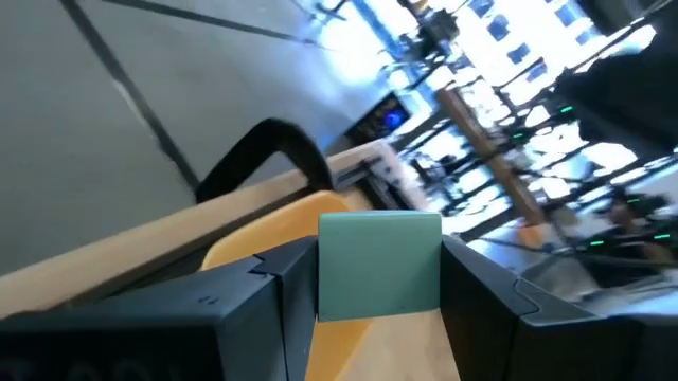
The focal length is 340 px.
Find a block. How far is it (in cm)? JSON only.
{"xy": [377, 245], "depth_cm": 9.5}
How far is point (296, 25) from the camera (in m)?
2.985
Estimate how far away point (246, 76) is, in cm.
198.0
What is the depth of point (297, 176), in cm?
32.9
